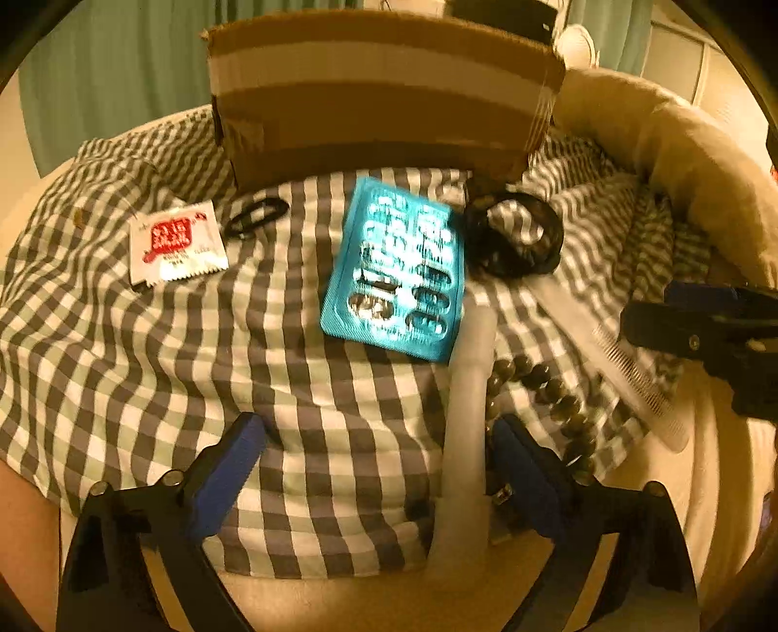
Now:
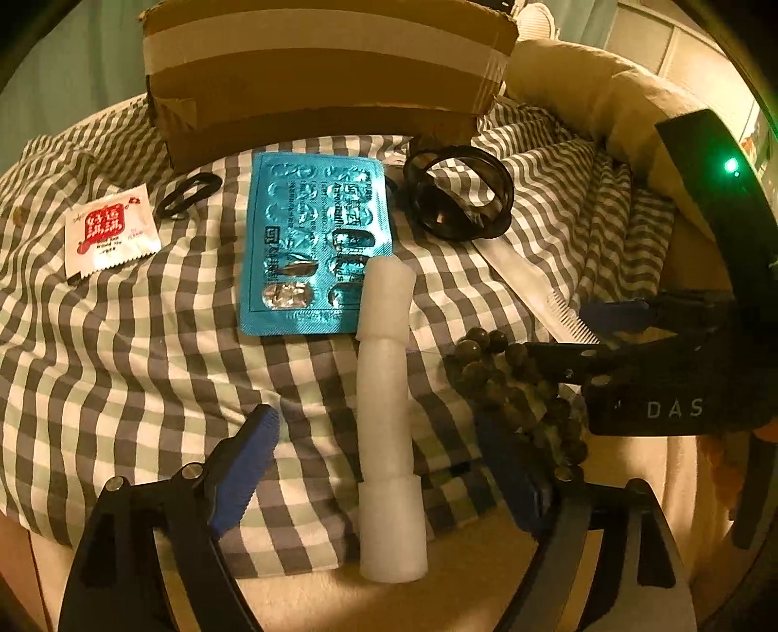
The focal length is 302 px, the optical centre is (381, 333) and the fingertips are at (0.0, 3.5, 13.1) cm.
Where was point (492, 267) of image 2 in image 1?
[540, 305]
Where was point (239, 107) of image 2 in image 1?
[305, 134]
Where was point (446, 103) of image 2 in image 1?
[500, 140]
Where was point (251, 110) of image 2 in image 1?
[315, 138]
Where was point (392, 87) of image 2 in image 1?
[449, 123]
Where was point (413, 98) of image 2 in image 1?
[469, 135]
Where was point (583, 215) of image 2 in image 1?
[626, 252]
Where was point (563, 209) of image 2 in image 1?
[607, 247]
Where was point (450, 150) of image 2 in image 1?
[507, 194]
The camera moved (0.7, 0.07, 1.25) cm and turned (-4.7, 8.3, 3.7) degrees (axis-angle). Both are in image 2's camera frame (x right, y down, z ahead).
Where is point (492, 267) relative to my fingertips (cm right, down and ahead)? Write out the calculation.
In image 1: (540, 305)
Lens distortion: too large to triangulate
Depth by eye ≈ 16.8 cm
Right of the camera ≈ 6.6 cm
Down from the camera ≈ -3.9 cm
From the fingertips = (right, down, depth) - fingertips = (6.6, -3.9, 16.8) - (0.0, 3.5, 13.1) = (6.6, -7.4, 3.7) cm
Between the fingers? no
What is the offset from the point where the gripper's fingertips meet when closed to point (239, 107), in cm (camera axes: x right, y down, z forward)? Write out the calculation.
In image 1: (305, 134)
Lens distortion: too large to triangulate
Depth by eye ≈ 14.1 cm
Right of the camera ≈ -9.4 cm
Down from the camera ≈ -15.0 cm
From the fingertips = (right, down, depth) - fingertips = (-9.4, -15.0, 14.1) - (0.0, 3.5, 13.1) = (-9.4, -18.5, 1.0) cm
Between the fingers? no
